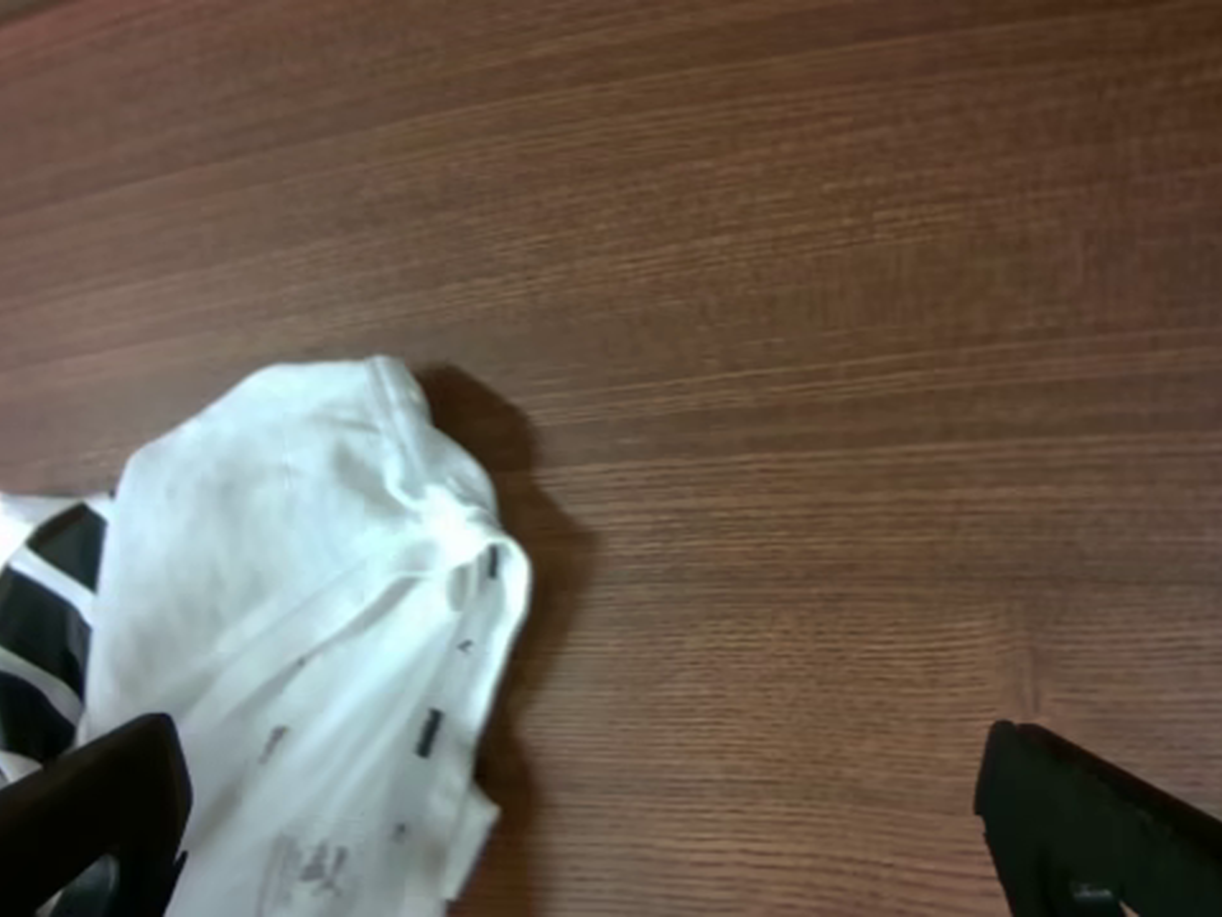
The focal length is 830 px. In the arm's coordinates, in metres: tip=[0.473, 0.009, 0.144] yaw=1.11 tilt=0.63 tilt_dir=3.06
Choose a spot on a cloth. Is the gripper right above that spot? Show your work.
Cloth: pixel (299, 607)
Spot straight below the gripper: (740, 654)
Offset right in the picture ≈ -0.131 m
Offset up in the picture ≈ 0.012 m
Picture right, in the arm's axes = (cos(yaw), sin(yaw)) = (cos(1.11), sin(1.11)) = (0.445, 0.896)
Picture up, in the arm's axes = (-sin(yaw), cos(yaw)) = (-0.896, 0.445)
Move = offset right × picture right + offset up × picture up = -0.131 × (0.445, 0.896) + 0.012 × (-0.896, 0.445) = (-0.069, -0.112) m
New position = tip + move = (0.473, 0.009) + (-0.069, -0.112) = (0.404, -0.103) m
Distance to move = √((-0.069)² + (-0.112)²) = 0.132 m
Lined up (within 0.02 m)? 0.132 ≥ 0.02, so no
